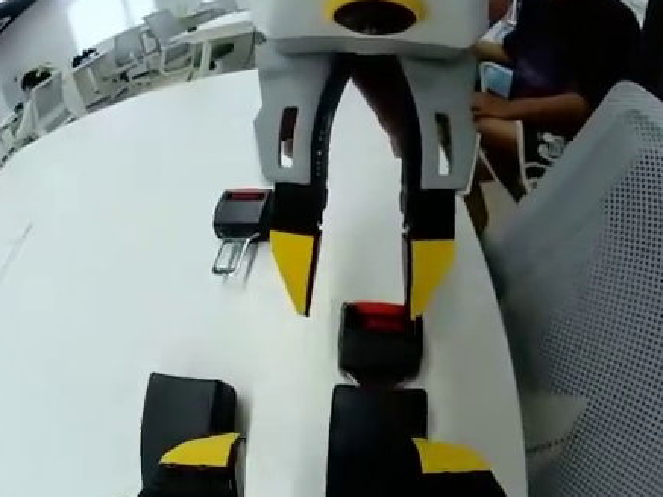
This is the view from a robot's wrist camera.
Question: Depth check: which is nearer the camera, the surface at <316, 164> or the surface at <210, 197>?
Answer: the surface at <316, 164>

Question: Please determine how far apart the surface at <169, 440> and the surface at <531, 382> are.
Answer: 0.245 metres

Question: Of the surface at <428, 123> and the surface at <531, 382>, which one is farther from the camera?
Answer: the surface at <531, 382>

